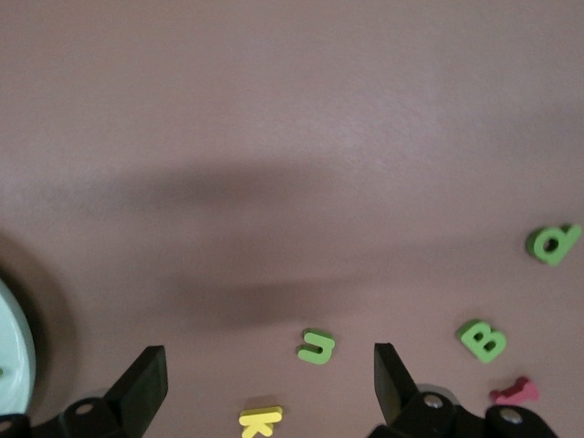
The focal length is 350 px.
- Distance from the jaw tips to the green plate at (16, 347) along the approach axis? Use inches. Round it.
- 4 in
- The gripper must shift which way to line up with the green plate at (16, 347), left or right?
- left
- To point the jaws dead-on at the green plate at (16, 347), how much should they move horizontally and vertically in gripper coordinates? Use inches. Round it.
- 8 in left / 2 in down
